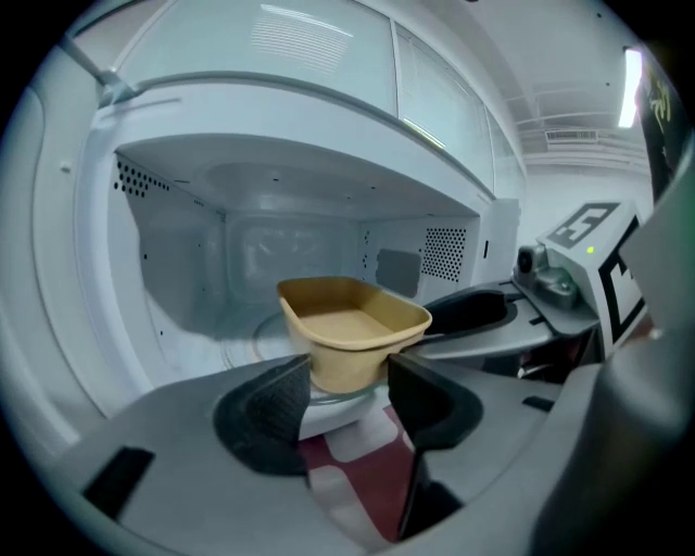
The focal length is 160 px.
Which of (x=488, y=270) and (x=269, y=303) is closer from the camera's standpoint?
(x=488, y=270)

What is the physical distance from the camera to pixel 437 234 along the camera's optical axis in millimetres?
200

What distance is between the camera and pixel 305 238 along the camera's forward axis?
13.04 inches

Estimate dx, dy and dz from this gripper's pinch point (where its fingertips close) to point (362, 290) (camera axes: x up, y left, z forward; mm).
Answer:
(39, -6, 70)

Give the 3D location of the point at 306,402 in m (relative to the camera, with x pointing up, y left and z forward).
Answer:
(-0.075, 0.026, 0.083)

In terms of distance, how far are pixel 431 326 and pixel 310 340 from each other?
122mm

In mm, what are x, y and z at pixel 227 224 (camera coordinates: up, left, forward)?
(94, 214, 242)

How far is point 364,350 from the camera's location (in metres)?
0.088

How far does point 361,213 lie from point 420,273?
156mm

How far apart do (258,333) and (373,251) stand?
254mm

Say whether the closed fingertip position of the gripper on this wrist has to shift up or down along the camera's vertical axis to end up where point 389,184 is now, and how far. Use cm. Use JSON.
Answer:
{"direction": "up", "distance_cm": 12.0}

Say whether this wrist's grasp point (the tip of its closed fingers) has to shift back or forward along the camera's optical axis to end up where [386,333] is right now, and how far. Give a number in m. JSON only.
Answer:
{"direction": "forward", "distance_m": 0.033}

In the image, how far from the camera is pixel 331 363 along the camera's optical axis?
0.294 feet

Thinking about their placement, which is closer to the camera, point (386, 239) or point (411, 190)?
point (411, 190)

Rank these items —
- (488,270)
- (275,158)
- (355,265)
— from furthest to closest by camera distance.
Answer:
(355,265), (488,270), (275,158)

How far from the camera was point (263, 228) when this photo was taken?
0.288 m

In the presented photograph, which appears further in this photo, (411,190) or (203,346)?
(203,346)

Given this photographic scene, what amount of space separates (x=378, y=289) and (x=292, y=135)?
0.140 m

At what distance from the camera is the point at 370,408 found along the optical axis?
13.1 centimetres

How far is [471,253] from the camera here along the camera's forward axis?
159mm

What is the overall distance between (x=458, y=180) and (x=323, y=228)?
27.3 cm

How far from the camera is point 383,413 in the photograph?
0.149 meters

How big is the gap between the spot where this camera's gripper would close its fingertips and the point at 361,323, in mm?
46

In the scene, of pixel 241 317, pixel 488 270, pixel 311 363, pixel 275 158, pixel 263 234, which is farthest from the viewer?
pixel 263 234

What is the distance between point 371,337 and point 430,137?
0.531 ft

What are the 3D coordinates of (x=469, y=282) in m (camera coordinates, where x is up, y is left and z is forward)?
(-0.006, -0.137, 0.162)

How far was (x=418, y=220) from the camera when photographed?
0.223 m
